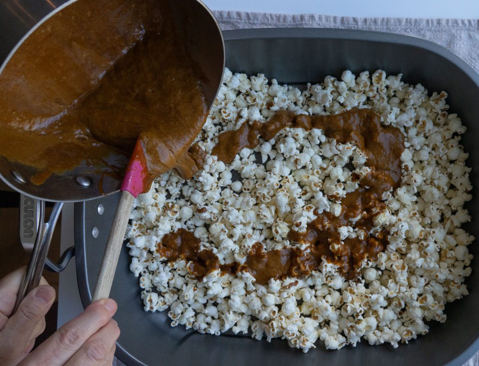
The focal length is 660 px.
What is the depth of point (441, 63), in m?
0.649
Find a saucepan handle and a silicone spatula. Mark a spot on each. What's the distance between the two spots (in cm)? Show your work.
Saucepan handle: pixel (38, 243), depth ≈ 60.2 cm
Silicone spatula: pixel (121, 220), depth ≈ 55.8 cm
Offset across the image ≈ 8.7 cm
Depth offset = 60.2 - 55.8 = 4.4 cm
Total distance = √(offset across the image² + depth offset²) = √(8.7² + 4.4²) = 9.7 cm
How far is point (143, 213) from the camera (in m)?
0.695
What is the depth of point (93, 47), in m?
0.565
